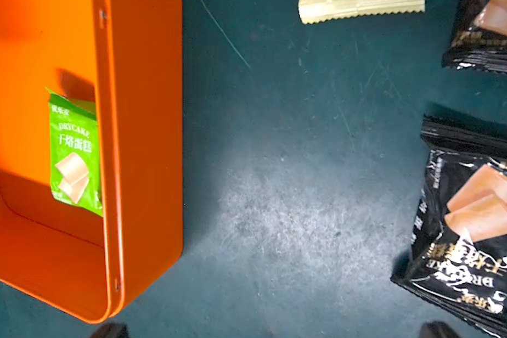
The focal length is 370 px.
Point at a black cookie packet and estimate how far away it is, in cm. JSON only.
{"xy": [485, 175], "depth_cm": 15.2}
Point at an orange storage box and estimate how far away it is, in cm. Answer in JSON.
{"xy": [6, 19], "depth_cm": 26.9}
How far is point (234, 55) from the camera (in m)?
0.205
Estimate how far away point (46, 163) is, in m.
0.283
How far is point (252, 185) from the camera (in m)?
0.217
